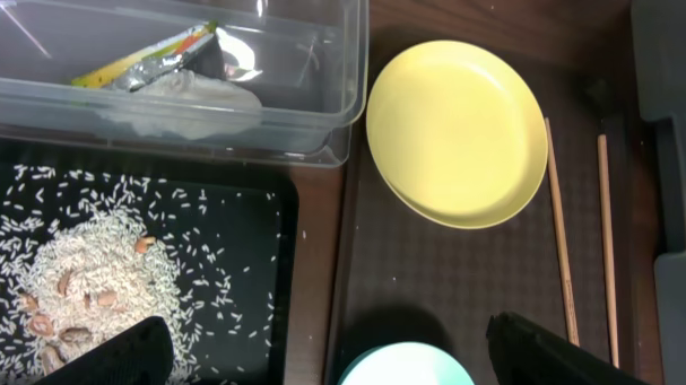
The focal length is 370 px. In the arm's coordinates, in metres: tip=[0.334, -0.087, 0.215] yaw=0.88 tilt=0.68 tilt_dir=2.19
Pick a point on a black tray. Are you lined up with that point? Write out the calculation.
Black tray: pixel (252, 201)
Where the gripper would land, going straight down: (271, 293)
Gap right in the image ~ -0.019 m
Gap up in the image ~ 0.078 m
Image right, in the arm's axes = (cos(yaw), sin(yaw)) = (cos(0.88), sin(0.88)) = (0.637, 0.771)
Image up, in the arm's axes = (-sin(yaw), cos(yaw)) = (-0.771, 0.637)
Move = gap right * image right + gap up * image up = -0.019 * (0.637, 0.771) + 0.078 * (-0.771, 0.637) = (-0.072, 0.035) m
Goal = tip + move = (0.334, -0.087) + (-0.072, 0.035) = (0.262, -0.052) m
Length of the move = sqrt((-0.072)**2 + 0.035**2) = 0.080 m
Lined up (within 0.02 m)? 0.080 >= 0.02, so no
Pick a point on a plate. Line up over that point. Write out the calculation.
Plate: pixel (458, 137)
Where the gripper would land, going straight down: (271, 293)
Gap right in the image ~ 0.177 m
Gap up in the image ~ 0.152 m
Image right, in the arm's axes = (cos(yaw), sin(yaw)) = (cos(0.88), sin(0.88)) = (0.637, 0.771)
Image up, in the arm's axes = (-sin(yaw), cos(yaw)) = (-0.771, 0.637)
Move = gap right * image right + gap up * image up = 0.177 * (0.637, 0.771) + 0.152 * (-0.771, 0.637) = (-0.004, 0.233) m
Goal = tip + move = (0.334, -0.087) + (-0.004, 0.233) = (0.330, 0.146) m
Length of the move = sqrt((-0.004)**2 + 0.233**2) = 0.233 m
Lined up before moving (within 0.02 m)? 0.233 >= 0.02, so no
